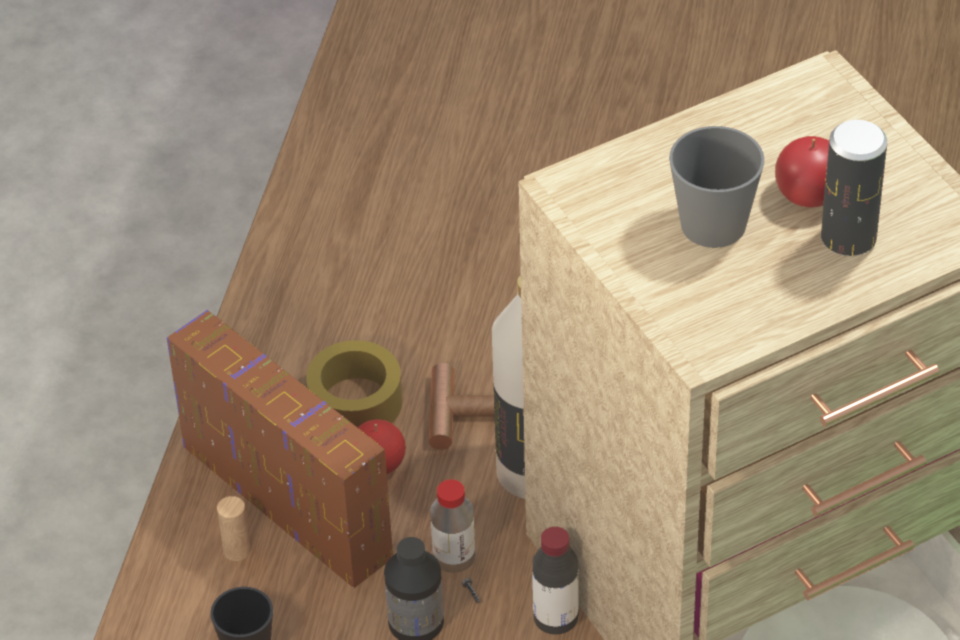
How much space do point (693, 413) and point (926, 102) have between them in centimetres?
115.1

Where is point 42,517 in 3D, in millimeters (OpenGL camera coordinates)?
(-629, -284, -4061)

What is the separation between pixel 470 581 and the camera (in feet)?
10.16

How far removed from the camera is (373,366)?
3291mm

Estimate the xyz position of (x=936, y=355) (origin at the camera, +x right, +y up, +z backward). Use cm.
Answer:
(43.8, -3.4, -271.2)

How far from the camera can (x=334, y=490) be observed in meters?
3.00

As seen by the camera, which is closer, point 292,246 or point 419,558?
point 419,558

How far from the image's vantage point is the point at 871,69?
12.002 feet

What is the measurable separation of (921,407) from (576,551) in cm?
44.9

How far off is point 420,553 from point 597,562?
7.34 inches

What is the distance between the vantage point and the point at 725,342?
2598mm

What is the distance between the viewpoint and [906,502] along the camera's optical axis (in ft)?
9.40

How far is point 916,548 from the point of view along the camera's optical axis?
3066 mm

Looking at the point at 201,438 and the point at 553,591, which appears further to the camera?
the point at 201,438

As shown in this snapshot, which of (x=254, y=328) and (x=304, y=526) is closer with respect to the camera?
(x=304, y=526)

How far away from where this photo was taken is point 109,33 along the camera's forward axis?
4.77 meters

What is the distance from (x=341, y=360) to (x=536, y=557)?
1.382ft
